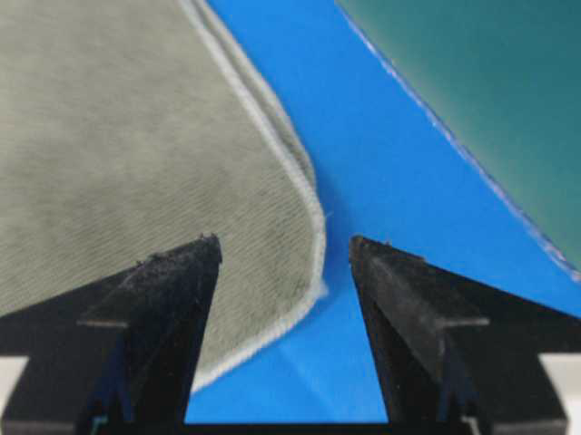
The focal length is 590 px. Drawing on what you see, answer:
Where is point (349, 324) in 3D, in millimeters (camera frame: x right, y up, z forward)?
(27, -44, 260)

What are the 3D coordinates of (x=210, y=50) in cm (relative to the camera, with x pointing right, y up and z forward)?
(-3.8, 8.7, 29.1)

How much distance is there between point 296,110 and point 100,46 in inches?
4.00

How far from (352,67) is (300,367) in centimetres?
14.8

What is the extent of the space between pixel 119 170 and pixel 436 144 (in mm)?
150

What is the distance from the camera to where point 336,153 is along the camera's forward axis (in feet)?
0.92

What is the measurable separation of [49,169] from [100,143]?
0.03m

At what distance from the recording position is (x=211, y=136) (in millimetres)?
276

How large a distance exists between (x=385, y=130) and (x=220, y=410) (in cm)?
15.0

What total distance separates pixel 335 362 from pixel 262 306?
0.04 metres

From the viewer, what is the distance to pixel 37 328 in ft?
0.28

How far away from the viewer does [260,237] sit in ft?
0.84

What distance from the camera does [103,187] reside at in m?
0.27

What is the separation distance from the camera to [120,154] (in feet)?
0.90

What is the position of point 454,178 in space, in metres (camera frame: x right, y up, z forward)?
(0.079, 0.022, 0.280)

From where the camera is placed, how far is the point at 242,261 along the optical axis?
0.26 m

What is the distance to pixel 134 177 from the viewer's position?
271mm

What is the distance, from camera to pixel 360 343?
0.847 ft
